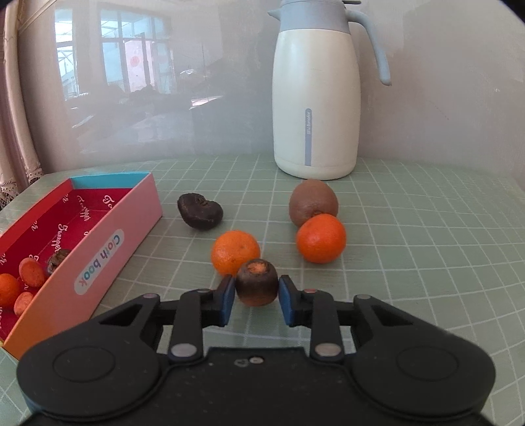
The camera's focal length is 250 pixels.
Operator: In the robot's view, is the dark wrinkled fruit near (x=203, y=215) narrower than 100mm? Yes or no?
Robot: Yes.
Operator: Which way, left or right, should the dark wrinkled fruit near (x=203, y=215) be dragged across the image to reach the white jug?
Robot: Right.
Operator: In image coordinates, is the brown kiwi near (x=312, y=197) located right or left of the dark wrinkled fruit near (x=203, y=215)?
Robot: Right.
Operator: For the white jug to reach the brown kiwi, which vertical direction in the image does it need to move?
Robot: Down.
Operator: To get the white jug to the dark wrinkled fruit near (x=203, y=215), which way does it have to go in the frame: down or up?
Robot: Down.
